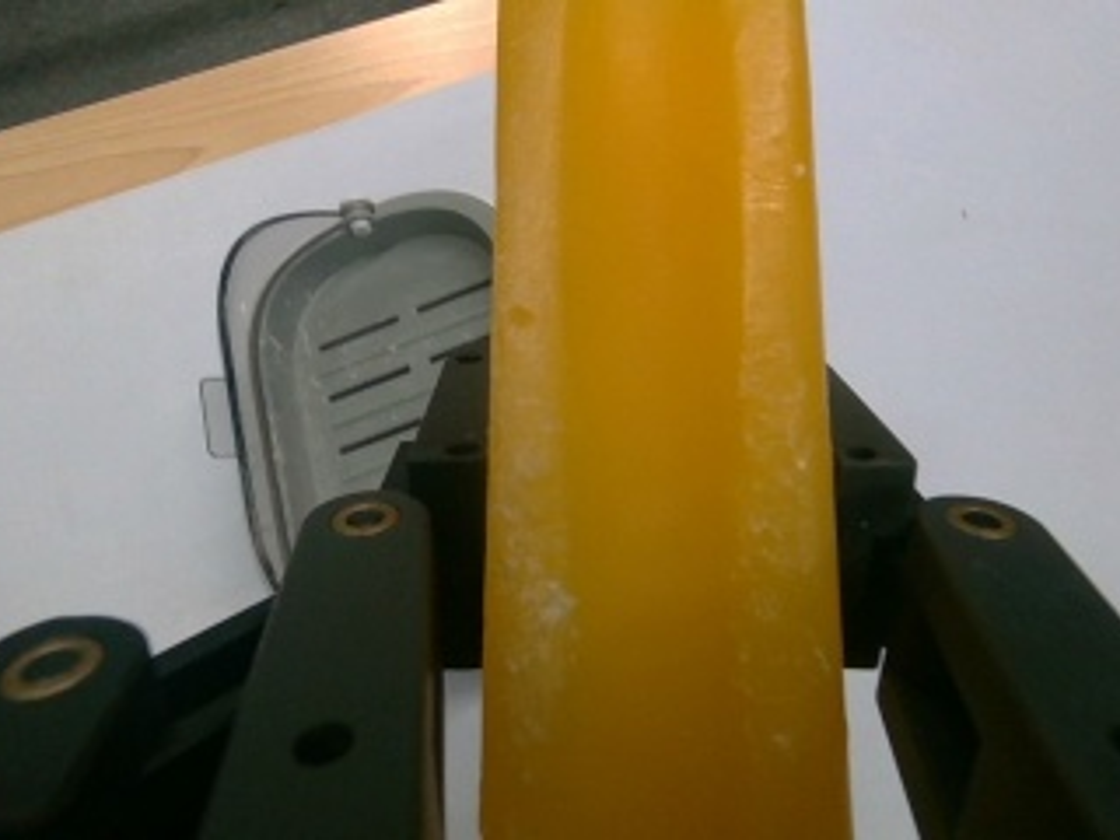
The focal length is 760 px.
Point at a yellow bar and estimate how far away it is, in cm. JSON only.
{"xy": [659, 656], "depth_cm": 7.0}
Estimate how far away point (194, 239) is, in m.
0.262
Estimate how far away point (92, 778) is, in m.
0.051
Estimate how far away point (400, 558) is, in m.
0.071
